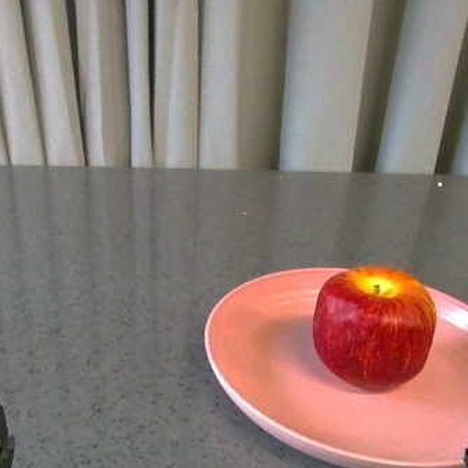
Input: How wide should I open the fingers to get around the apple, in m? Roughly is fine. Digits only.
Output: 0.07
